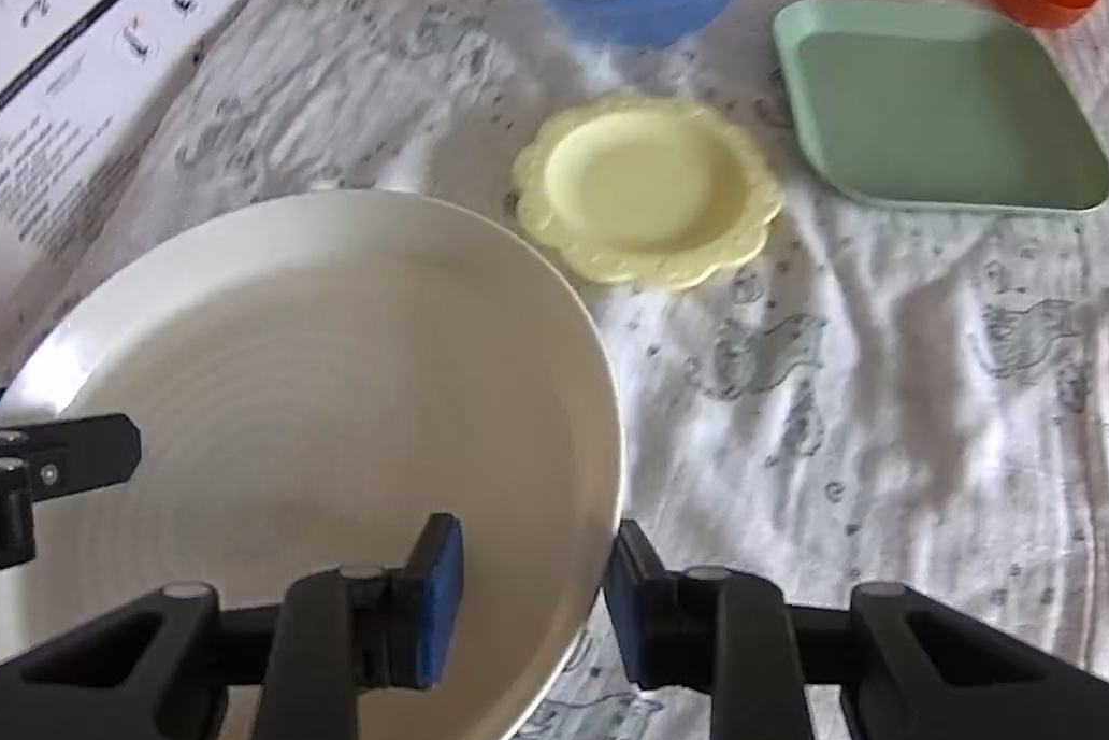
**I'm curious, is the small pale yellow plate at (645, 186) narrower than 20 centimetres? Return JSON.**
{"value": true}

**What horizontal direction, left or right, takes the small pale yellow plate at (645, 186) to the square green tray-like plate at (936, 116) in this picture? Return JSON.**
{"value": "right"}

